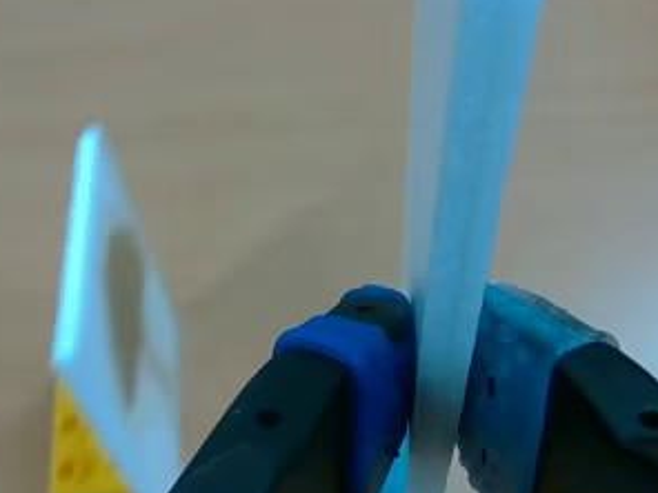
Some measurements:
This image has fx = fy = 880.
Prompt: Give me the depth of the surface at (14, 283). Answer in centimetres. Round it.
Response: 35 centimeters.

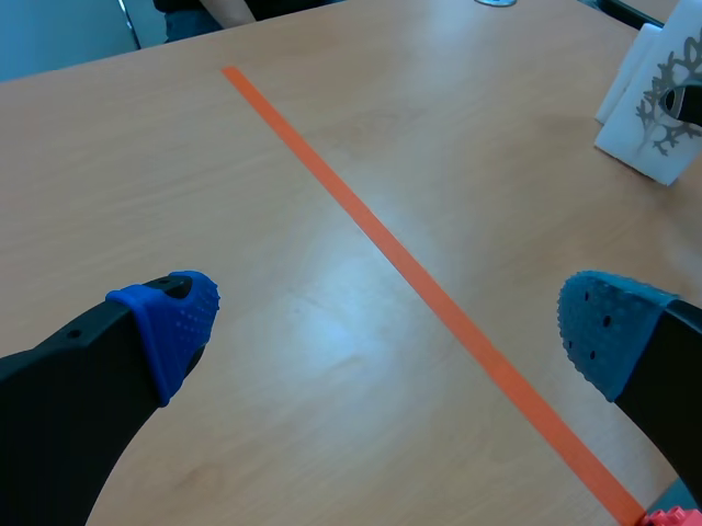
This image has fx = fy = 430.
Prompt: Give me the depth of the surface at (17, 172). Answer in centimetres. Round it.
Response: 41 centimeters.

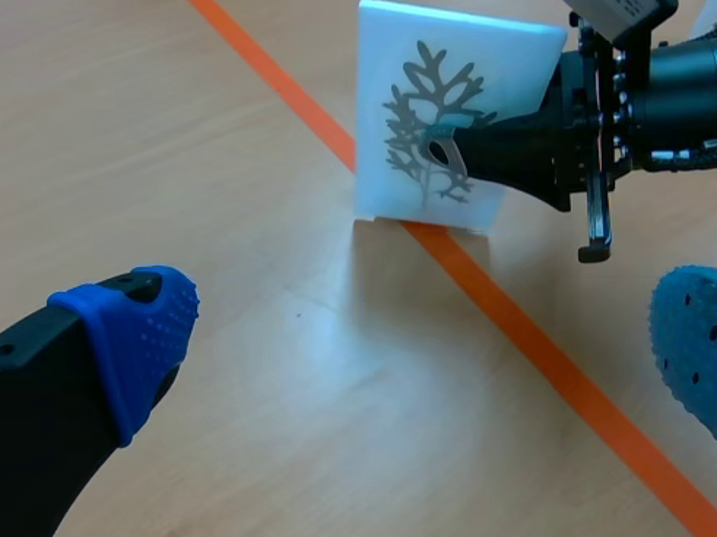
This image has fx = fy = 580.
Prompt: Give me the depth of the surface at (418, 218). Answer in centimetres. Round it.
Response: 37 centimeters.

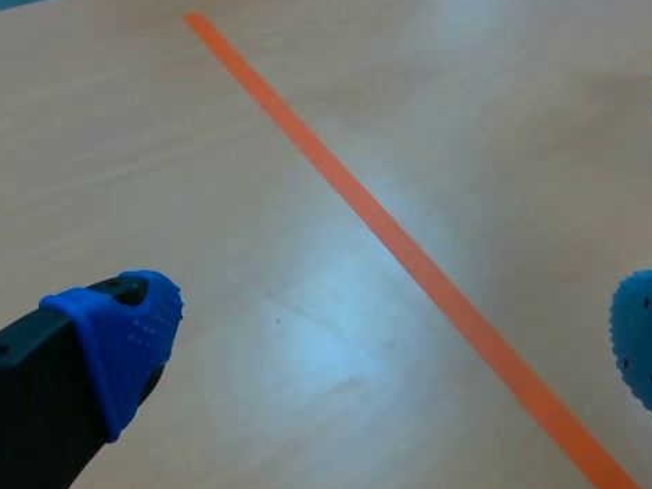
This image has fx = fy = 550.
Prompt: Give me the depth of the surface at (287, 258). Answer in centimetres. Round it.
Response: 37 centimeters.

